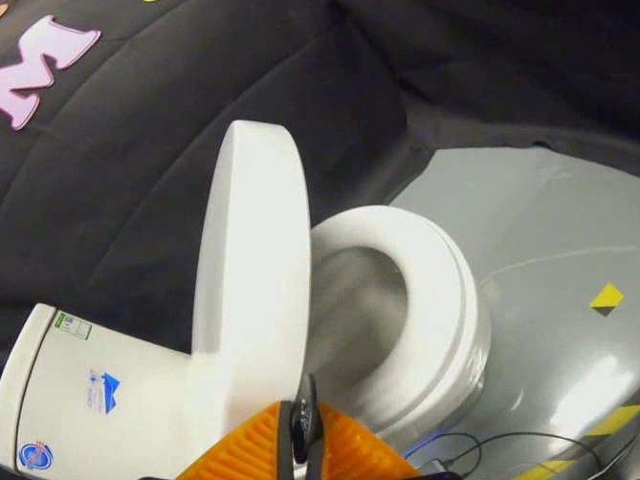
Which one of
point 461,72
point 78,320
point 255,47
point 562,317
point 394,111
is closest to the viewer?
point 78,320

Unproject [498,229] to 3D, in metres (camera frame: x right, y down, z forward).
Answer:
(0.434, -0.041, 0.676)

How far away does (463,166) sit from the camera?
895 millimetres

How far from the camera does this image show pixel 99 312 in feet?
2.572

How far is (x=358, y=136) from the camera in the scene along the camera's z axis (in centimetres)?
92.8

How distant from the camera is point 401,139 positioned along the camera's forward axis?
1.006m

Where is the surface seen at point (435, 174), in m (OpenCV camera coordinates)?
(0.382, -0.256, 0.972)

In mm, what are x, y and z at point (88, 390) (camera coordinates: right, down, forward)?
(-321, 229, 296)

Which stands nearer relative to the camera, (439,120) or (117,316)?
(117,316)

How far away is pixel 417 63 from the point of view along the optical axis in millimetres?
829

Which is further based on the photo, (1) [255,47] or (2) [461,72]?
(2) [461,72]

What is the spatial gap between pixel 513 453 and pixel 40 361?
0.763m

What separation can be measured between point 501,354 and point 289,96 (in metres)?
0.869

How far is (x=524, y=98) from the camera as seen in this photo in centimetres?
67.8

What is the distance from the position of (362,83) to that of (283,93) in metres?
0.259

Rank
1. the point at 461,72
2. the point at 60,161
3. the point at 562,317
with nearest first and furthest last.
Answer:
1. the point at 562,317
2. the point at 60,161
3. the point at 461,72

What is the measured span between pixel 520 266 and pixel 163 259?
91.8cm

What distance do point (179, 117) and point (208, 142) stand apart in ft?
0.373

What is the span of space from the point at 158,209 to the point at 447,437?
2.983 feet

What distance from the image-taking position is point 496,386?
1.480 feet

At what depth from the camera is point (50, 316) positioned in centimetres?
35.2

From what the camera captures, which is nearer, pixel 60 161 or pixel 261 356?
pixel 261 356

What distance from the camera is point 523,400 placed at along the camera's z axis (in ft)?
1.292
